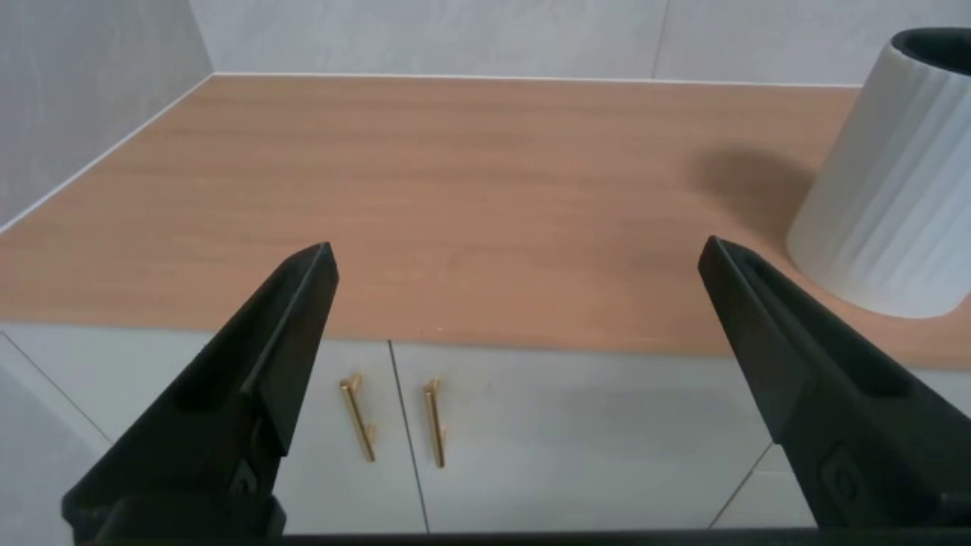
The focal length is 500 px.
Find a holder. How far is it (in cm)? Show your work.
Position in the image: (895, 182)
Opposite edges: (879, 55), (879, 313)
Apparent span = 313 − 55 = 258 px
Actual span ≈ 21.1 cm
Depth = focal length × actual span ÷ apparent span = 500 × 21.1 ÷ 258 = 40.9 cm
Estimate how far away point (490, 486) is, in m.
0.66
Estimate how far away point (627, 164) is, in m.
0.64
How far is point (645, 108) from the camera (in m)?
0.78
